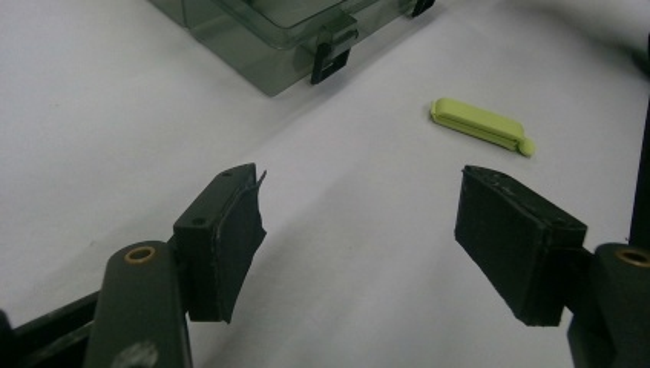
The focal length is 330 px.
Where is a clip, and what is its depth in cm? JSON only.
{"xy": [482, 128], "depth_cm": 18.8}
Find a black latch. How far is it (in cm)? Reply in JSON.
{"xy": [330, 59], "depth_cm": 16.7}
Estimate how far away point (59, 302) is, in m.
0.106
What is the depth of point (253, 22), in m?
0.139
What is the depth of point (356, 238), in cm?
14.4
